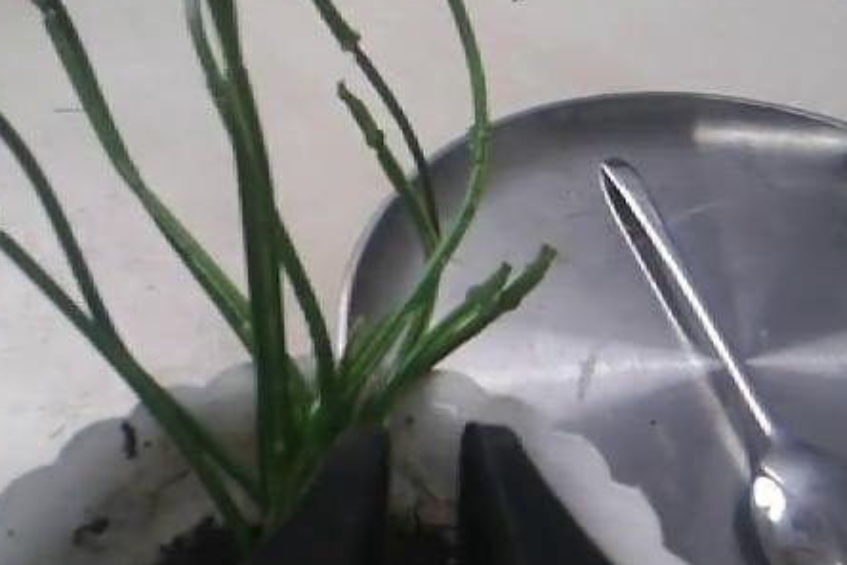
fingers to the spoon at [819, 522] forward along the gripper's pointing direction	4 inches
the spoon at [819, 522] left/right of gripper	right
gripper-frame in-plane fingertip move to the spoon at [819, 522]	right by 4 inches / down by 3 inches
